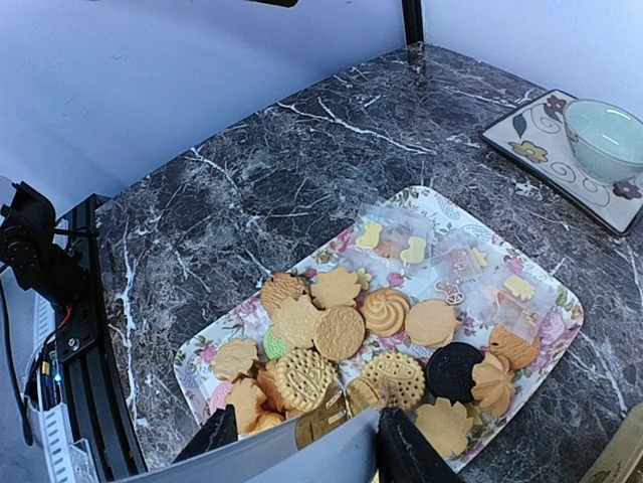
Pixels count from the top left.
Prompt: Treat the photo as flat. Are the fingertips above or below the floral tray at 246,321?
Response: Below.

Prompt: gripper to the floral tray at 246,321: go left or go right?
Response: Left.

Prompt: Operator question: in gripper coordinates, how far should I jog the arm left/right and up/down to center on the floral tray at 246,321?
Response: Left: 0.058 m; down: 0.100 m.

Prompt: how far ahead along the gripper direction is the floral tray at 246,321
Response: 0.170 m.

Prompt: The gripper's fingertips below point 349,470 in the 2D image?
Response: No.

